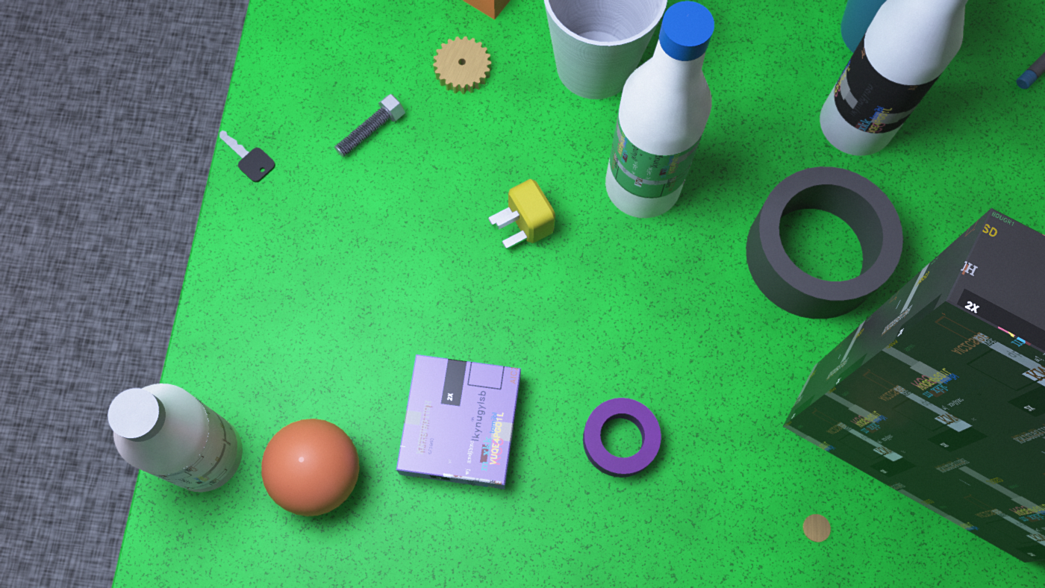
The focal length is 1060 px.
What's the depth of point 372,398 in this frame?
787 millimeters
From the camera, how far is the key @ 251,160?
841 millimeters
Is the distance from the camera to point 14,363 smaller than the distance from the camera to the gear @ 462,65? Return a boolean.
False
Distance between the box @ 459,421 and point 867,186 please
347 millimeters
